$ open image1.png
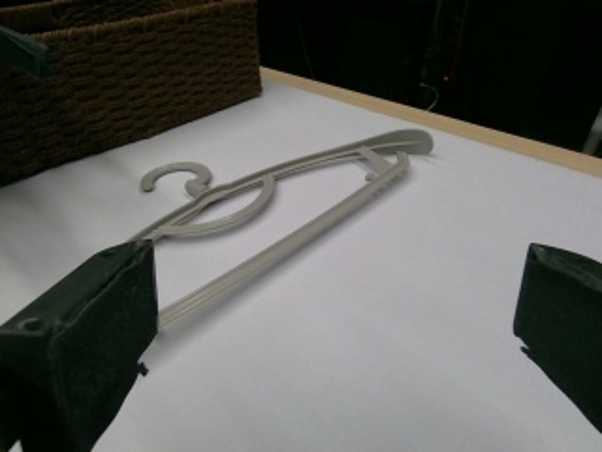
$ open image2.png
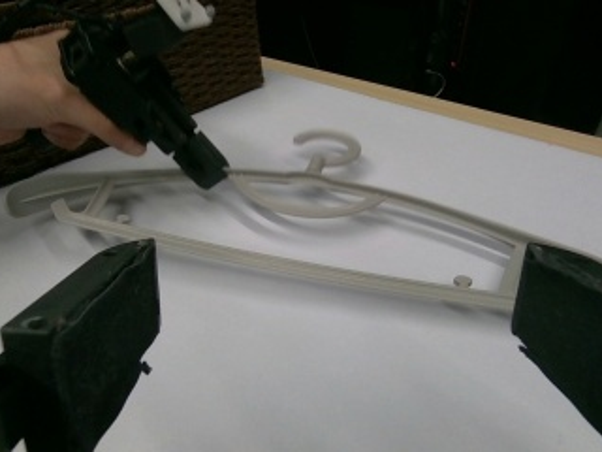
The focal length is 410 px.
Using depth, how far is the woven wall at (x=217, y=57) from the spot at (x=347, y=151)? ~21.8 cm
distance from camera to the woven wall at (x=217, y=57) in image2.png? ~49.6 cm
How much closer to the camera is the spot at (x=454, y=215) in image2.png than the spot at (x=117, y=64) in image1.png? 10.7 cm
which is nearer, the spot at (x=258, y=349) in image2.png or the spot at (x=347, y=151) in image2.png The spot at (x=258, y=349) in image2.png
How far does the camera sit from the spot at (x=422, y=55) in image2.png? ~169.3 cm
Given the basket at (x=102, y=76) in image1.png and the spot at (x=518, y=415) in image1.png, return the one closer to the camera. The spot at (x=518, y=415) in image1.png
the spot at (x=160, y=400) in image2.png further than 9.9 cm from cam Yes
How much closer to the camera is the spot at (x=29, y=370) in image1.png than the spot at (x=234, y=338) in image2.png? 18.1 cm
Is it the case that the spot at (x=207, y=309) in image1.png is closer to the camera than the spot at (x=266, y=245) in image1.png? Yes
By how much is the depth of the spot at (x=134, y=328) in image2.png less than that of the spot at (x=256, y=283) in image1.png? 20.6 cm
